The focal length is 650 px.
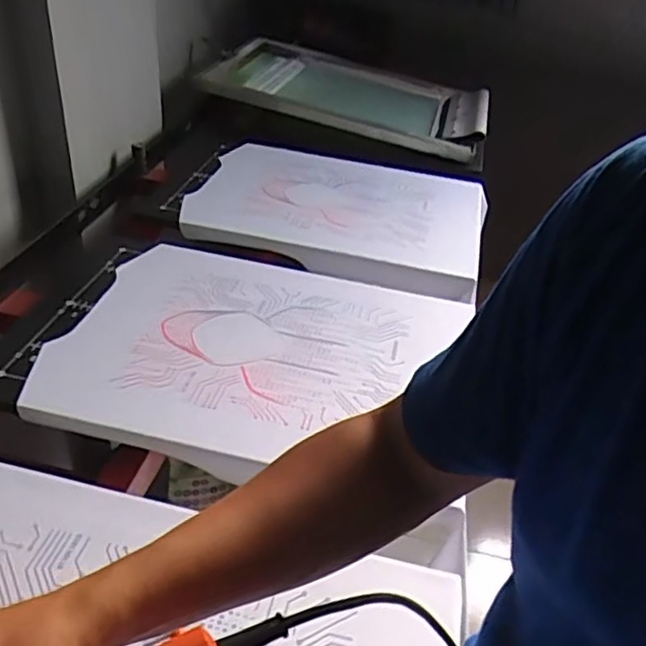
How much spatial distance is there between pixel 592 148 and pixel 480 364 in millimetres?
1368

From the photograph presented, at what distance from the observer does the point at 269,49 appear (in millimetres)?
1973

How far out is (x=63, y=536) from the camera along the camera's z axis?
617 millimetres

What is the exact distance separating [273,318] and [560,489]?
66.1 cm

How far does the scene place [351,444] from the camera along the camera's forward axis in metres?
0.45

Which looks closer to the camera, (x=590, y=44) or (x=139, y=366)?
(x=139, y=366)

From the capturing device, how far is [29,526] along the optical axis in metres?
0.62

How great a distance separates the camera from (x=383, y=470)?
0.45 metres

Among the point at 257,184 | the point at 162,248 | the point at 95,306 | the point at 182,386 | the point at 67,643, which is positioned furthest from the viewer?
the point at 257,184

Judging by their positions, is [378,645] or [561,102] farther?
[561,102]

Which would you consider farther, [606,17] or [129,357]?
[606,17]

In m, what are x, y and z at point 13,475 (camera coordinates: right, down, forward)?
(-0.318, 0.156, 0.670)

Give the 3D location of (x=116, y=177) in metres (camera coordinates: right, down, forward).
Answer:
(-0.381, -0.269, 1.206)

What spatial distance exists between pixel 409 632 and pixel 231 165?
1.04 m

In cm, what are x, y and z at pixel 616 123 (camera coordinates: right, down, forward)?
(70.2, -47.8, 156.6)

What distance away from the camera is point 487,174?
149.2 cm

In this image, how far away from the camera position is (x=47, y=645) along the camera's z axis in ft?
1.03

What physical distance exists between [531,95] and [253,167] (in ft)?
2.54

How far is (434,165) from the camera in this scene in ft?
5.00

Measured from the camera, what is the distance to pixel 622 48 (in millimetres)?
1561

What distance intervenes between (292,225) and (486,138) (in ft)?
2.11

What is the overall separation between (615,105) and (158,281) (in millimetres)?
1196

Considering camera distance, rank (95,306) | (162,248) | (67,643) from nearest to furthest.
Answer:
(67,643)
(95,306)
(162,248)
